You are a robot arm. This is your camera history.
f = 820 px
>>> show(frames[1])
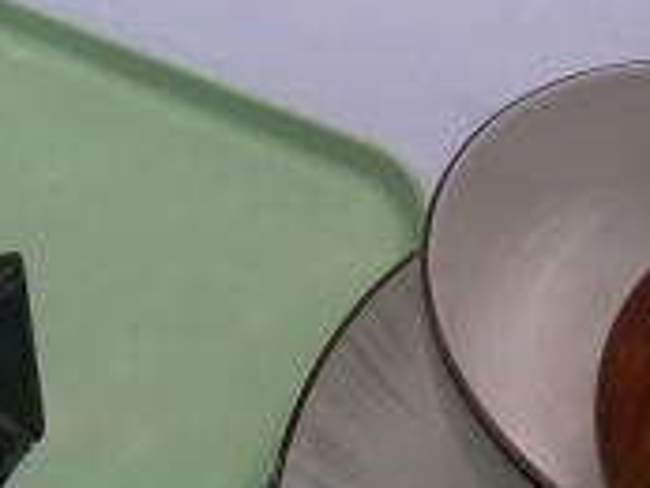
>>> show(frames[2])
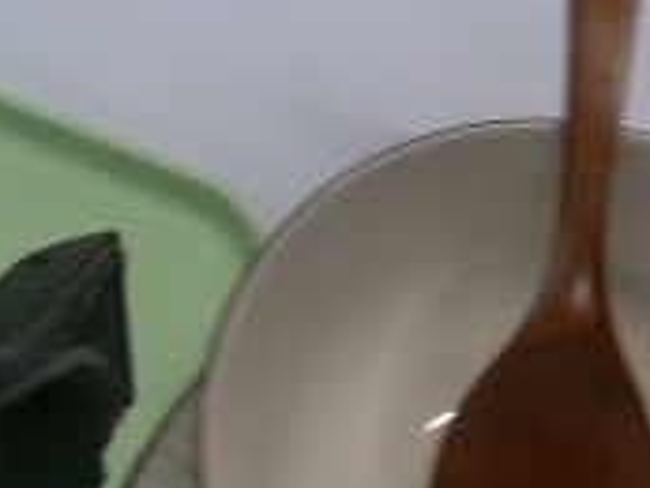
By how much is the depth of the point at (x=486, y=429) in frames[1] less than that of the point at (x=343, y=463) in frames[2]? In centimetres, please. 4.0 cm.
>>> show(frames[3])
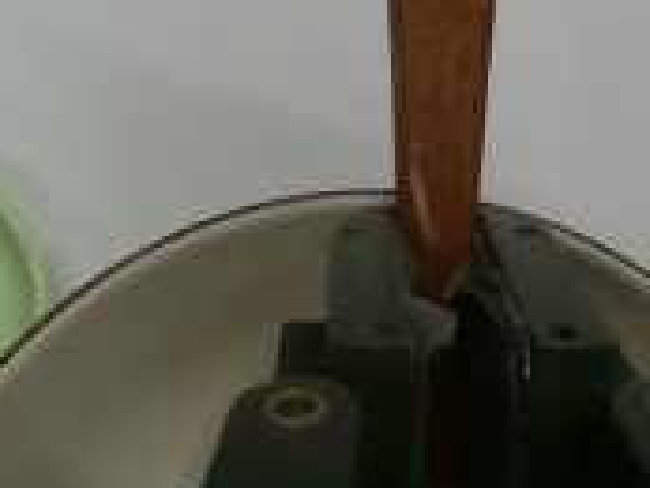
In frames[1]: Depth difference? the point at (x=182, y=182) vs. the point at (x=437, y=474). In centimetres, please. 7.4 cm.
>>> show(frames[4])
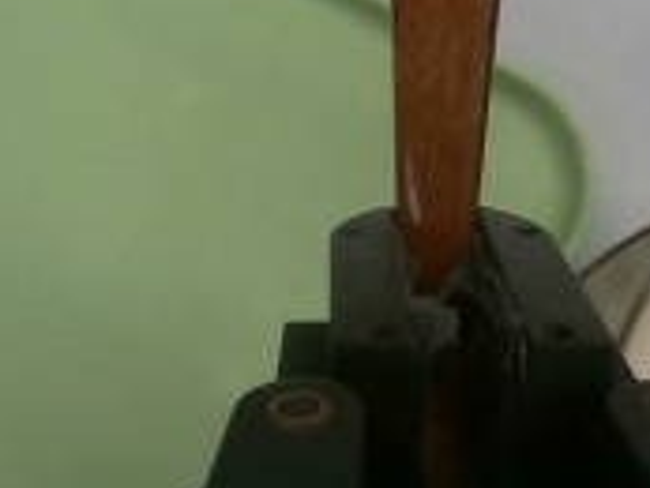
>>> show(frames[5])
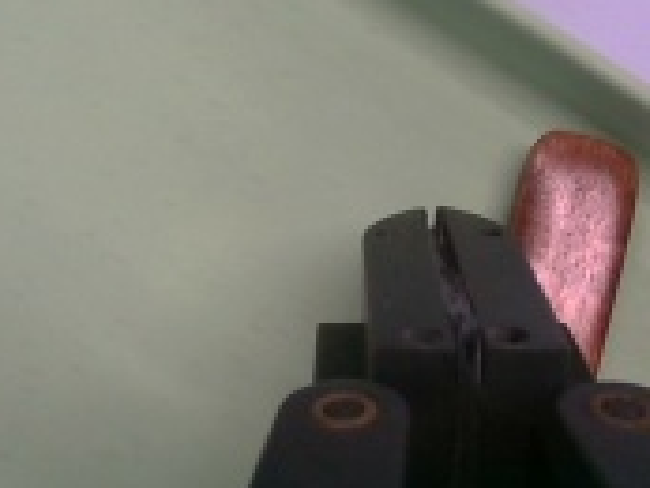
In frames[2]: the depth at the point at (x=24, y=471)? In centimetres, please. 7.1 cm.
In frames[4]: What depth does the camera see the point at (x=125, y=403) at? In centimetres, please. 24.1 cm.
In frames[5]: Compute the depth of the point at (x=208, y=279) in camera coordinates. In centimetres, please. 11.8 cm.
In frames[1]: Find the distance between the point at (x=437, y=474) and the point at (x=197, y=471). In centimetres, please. 5.7 cm.
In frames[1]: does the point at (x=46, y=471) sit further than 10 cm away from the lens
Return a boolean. True
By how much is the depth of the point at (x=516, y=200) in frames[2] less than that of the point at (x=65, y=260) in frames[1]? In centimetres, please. 8.2 cm.
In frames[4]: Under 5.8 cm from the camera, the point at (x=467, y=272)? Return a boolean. False
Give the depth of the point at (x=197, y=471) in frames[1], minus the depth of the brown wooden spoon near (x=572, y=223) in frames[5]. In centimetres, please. 9.0 cm.
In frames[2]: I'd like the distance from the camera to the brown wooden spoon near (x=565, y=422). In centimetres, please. 14.4 cm.
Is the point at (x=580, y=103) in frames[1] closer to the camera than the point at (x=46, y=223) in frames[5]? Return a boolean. False
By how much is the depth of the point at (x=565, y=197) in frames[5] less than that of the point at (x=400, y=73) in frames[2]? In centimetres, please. 14.7 cm.
